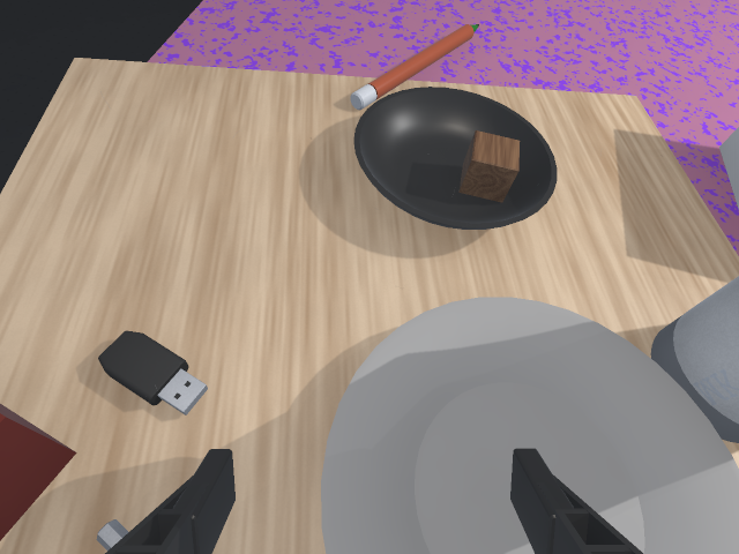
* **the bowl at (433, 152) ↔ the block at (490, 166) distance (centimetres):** 4.6
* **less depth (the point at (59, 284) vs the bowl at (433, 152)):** point at (59, 284)
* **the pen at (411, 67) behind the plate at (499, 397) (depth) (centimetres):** 11.3
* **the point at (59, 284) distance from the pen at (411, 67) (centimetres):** 23.4
